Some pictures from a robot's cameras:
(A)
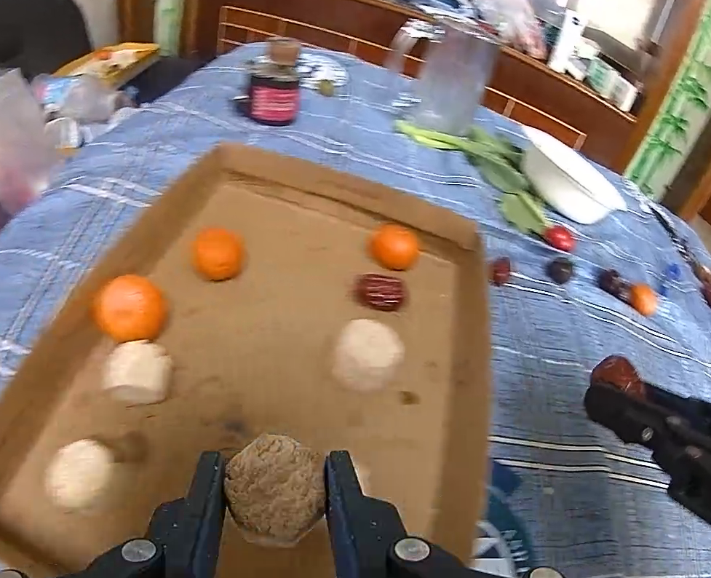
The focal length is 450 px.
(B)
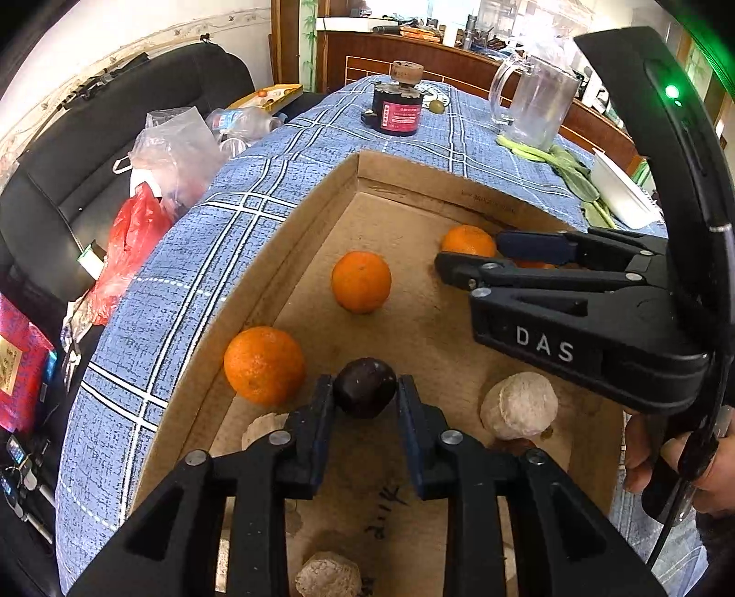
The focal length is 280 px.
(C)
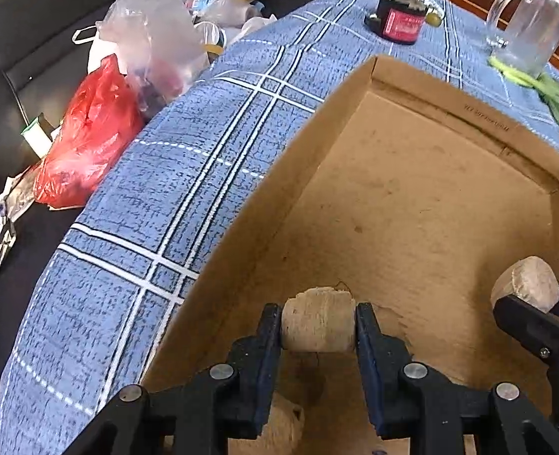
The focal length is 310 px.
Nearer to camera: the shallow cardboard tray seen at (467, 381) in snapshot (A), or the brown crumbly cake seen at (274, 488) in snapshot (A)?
the brown crumbly cake
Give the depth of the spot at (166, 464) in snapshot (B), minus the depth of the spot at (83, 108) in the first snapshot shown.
-67.2 cm
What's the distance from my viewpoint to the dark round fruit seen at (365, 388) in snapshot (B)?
11.2 cm
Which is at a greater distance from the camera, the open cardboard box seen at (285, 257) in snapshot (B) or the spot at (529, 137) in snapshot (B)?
the spot at (529, 137) in snapshot (B)
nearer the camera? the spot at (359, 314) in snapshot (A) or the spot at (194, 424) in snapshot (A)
the spot at (194, 424) in snapshot (A)
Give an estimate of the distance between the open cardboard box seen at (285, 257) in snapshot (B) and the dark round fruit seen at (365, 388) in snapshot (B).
8.1 cm
